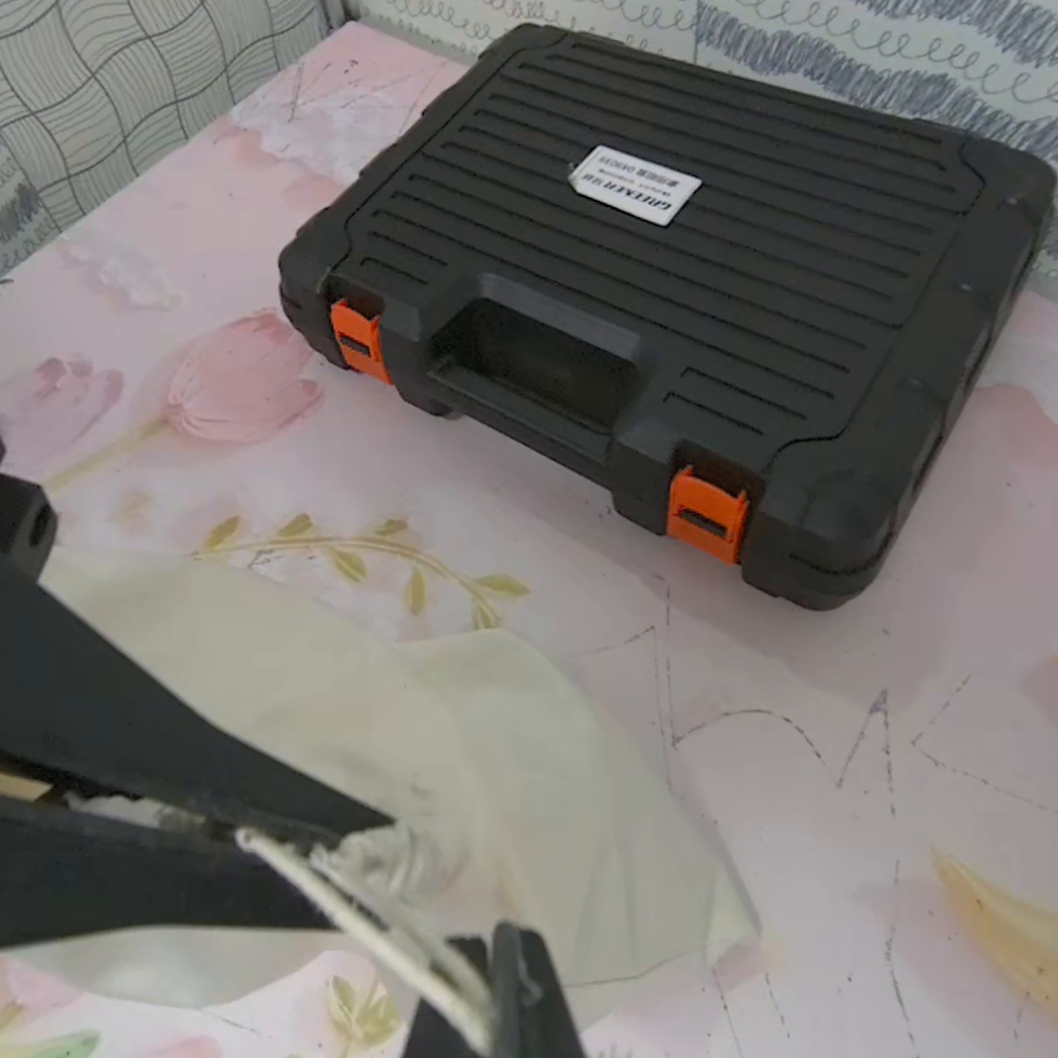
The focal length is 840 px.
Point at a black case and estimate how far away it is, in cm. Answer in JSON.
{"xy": [737, 362], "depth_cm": 40.9}
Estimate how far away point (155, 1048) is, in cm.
35.7
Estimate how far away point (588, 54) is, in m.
0.56
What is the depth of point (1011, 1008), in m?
0.32
